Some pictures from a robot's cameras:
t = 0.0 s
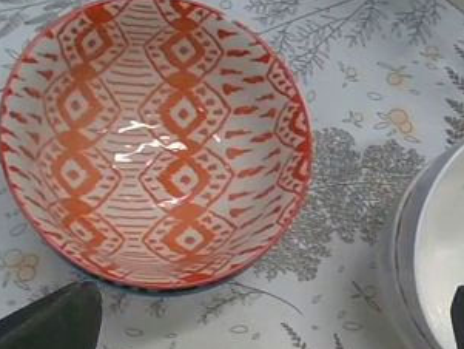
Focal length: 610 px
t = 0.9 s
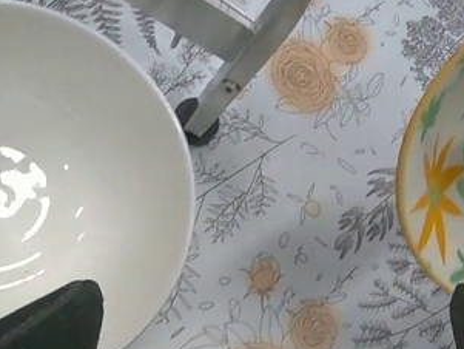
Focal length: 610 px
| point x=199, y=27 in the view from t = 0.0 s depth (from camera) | 258 millimeters. |
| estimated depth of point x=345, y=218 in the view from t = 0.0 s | 325 millimeters. |
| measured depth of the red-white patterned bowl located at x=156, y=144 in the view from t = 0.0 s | 280 millimeters. |
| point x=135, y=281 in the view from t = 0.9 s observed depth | 213 millimeters. |
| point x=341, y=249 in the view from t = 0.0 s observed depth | 320 millimeters. |
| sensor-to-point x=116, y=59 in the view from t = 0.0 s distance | 266 millimeters. |
